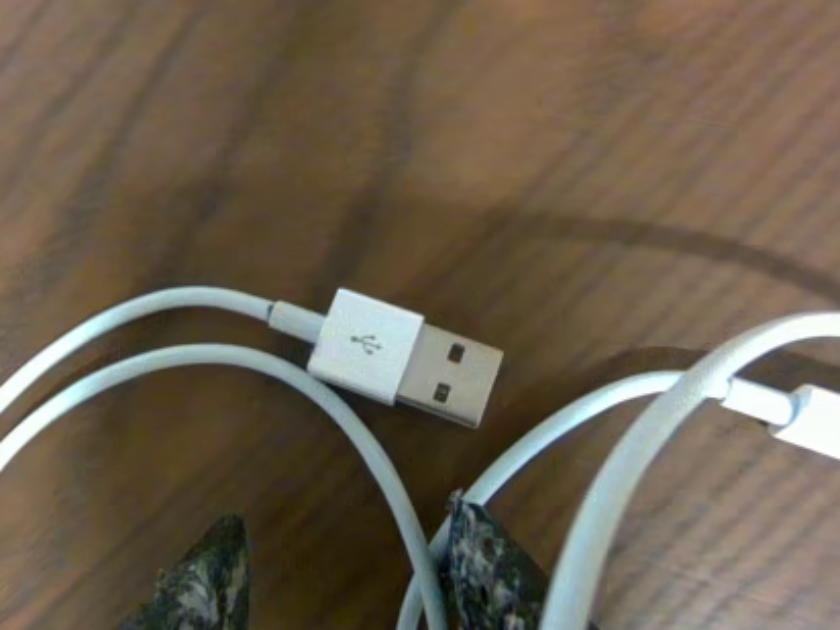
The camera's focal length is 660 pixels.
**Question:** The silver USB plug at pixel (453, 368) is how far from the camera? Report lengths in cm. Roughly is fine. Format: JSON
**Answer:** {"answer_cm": 10}

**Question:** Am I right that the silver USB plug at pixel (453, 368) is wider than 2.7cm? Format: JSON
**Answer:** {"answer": false}

